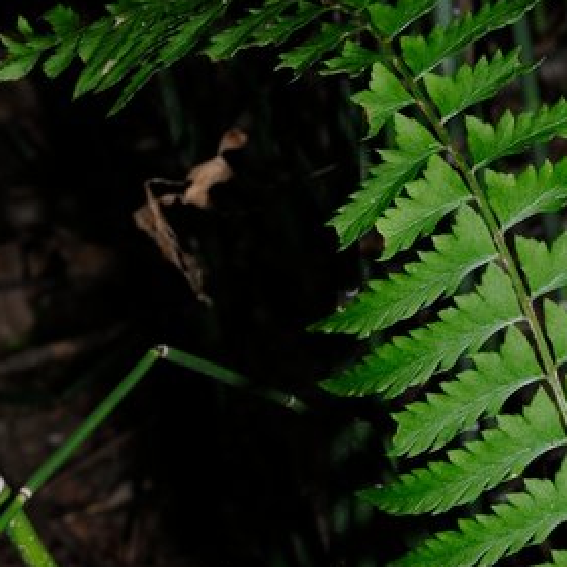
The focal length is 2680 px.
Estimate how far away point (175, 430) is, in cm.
143.4
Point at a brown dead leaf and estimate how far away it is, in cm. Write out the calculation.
Location: (193, 199)
Edges: (165, 260), (233, 126)
Apparent span = √((233 − 165)² + (260 − 126)²) = 150 px
Physical span ≈ 5.8 cm
Depth = focal length × physical span ÷ apparent span = 2680 × 5.8 ÷ 150 = 103.6 cm
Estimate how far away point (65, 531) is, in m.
1.43
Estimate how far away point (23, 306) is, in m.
1.61
